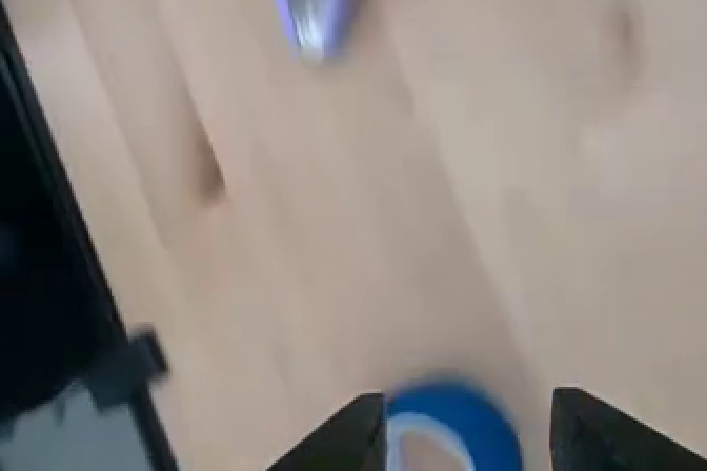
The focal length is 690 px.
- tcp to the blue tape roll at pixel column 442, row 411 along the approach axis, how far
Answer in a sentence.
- The gripper's remaining advance to be level with the blue tape roll is 115 mm.
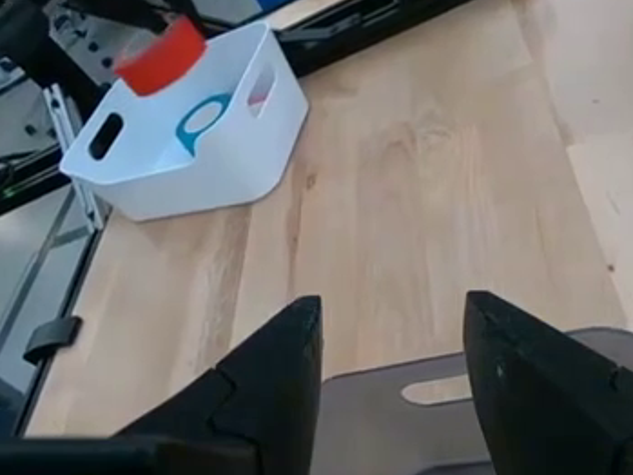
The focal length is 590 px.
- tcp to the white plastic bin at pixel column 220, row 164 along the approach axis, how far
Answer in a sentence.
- The gripper's remaining advance to be level with the white plastic bin at pixel column 220, row 164 is 335 mm.
